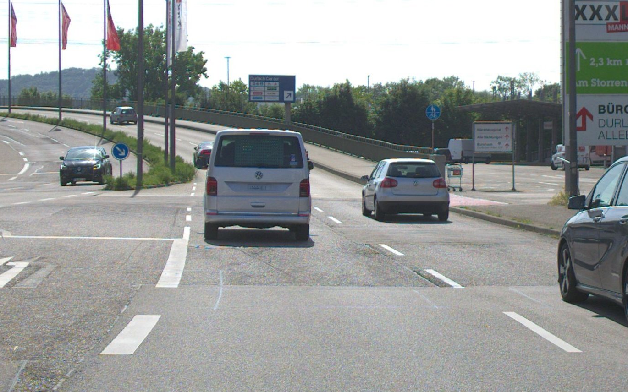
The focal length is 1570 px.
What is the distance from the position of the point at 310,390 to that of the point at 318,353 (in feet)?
5.68

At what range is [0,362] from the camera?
1100 cm

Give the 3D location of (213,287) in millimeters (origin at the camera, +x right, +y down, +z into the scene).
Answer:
(-1089, 986, 17027)

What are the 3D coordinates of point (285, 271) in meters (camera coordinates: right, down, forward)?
(-0.35, 0.91, 19.22)

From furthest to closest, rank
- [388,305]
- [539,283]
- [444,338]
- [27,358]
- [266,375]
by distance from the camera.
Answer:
[539,283] > [388,305] > [444,338] > [27,358] > [266,375]

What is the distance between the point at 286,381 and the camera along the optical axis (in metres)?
10.2

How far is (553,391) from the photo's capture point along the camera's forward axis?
9.85 metres

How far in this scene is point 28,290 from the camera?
16346mm

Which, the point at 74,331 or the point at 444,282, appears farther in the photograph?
the point at 444,282

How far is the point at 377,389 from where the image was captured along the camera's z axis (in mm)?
9903

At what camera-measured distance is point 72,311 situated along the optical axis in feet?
47.6

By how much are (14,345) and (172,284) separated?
554 cm

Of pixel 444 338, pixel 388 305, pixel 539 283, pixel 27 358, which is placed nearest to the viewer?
pixel 27 358

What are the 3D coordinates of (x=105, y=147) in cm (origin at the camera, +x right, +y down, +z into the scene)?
(-779, -182, 5902)

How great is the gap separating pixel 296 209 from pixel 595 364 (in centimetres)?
1536

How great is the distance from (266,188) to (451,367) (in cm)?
1551

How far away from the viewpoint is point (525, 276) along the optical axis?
1900cm

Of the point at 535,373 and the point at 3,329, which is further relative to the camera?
the point at 3,329

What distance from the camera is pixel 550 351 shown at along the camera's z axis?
11760 millimetres

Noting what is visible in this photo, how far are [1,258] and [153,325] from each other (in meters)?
7.80

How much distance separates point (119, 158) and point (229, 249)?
45097 mm

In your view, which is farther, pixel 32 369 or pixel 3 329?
pixel 3 329

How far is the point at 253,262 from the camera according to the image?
2067 centimetres
